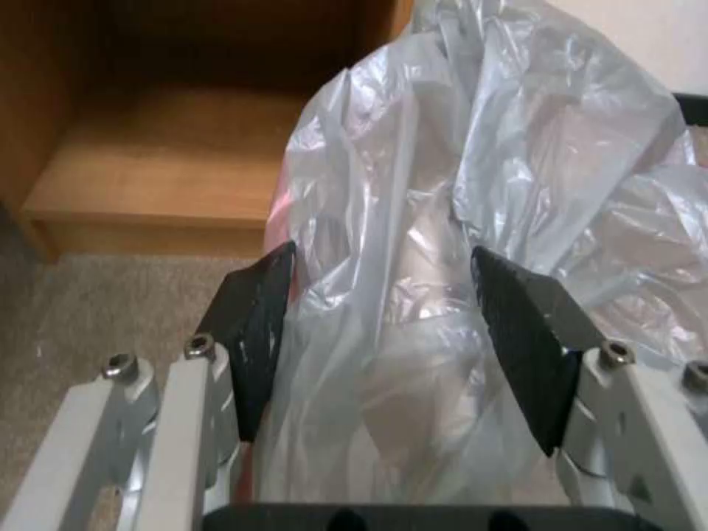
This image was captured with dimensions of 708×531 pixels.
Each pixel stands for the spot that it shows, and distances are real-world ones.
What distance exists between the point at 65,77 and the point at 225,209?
246 mm

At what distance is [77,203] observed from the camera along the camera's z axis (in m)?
0.395

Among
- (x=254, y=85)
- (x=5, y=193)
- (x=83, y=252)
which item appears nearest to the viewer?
(x=5, y=193)

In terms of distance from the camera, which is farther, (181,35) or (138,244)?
(181,35)

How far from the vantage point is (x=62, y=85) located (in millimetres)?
434

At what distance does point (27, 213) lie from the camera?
387mm

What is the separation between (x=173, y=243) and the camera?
43.6 cm

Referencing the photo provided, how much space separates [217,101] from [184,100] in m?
0.043

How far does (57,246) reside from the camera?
428 millimetres

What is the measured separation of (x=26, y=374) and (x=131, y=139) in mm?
225

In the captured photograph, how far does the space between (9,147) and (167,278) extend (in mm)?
178

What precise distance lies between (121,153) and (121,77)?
0.406 ft

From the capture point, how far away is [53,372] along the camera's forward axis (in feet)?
1.222

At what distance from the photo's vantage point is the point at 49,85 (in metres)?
0.414

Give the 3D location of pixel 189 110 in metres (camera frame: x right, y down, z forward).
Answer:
(-0.224, -0.159, 0.485)

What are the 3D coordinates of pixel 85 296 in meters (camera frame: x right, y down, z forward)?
(-0.315, 0.026, 0.416)

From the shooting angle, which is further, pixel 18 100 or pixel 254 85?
pixel 254 85

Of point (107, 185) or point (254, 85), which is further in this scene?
point (254, 85)

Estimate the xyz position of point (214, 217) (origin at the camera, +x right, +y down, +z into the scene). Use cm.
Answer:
(-16.0, -4.2, 40.7)

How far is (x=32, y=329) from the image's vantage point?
0.390 m

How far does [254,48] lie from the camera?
57.5cm

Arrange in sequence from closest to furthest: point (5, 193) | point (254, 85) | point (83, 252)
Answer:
point (5, 193) → point (83, 252) → point (254, 85)

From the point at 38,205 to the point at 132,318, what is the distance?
0.132 m
